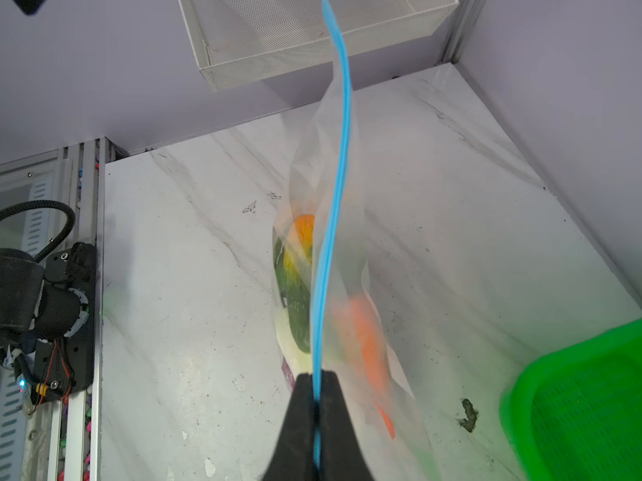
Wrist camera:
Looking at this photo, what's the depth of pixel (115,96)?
The camera is 17.8 in from pixel (115,96).
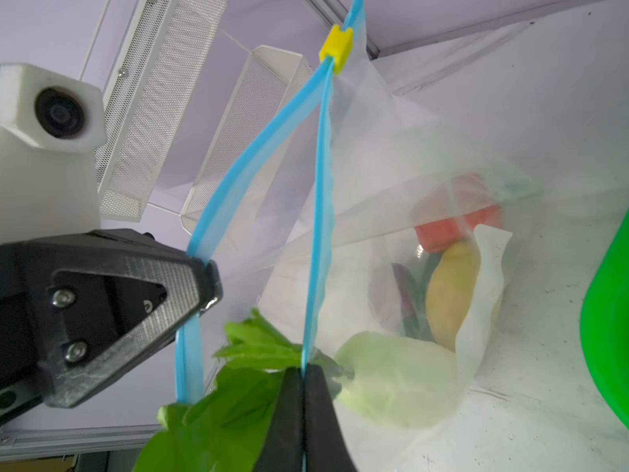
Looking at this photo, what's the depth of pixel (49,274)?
The camera is 3.9 in from pixel (49,274).
